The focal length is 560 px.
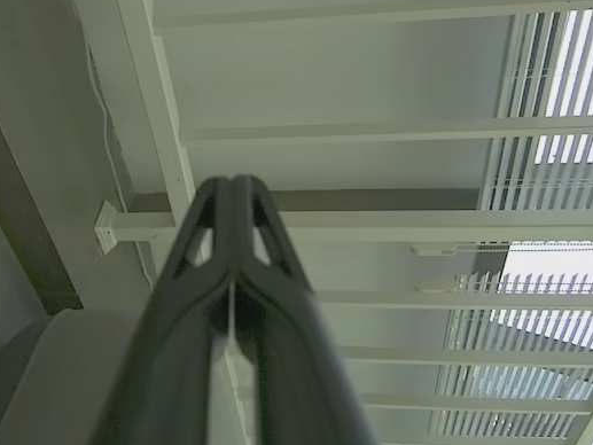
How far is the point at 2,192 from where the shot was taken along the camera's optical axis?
743 millimetres

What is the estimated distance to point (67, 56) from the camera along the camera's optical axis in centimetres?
85.1

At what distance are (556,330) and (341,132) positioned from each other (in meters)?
0.68

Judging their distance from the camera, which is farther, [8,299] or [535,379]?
[535,379]

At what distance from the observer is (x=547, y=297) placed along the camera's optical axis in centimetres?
113.1

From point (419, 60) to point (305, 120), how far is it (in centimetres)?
24.6

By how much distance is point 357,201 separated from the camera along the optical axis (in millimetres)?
1258

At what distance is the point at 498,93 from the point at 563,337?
0.52 meters

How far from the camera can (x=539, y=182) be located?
1.15 m

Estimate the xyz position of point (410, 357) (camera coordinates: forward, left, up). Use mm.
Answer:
(1269, -234, -282)

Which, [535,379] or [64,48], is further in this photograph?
[535,379]

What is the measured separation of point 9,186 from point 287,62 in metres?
0.56

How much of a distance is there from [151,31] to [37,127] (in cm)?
22.2

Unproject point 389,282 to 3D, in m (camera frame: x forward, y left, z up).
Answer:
(1.237, -0.189, -0.123)

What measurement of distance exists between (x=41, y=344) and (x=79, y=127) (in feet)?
1.23

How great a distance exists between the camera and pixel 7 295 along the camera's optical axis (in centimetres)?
81.6

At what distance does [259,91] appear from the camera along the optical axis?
43.15 inches

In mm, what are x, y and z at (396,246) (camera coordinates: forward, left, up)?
(1194, -198, -45)

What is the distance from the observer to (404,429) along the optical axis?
4.751 ft

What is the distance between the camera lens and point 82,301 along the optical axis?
92.3 cm
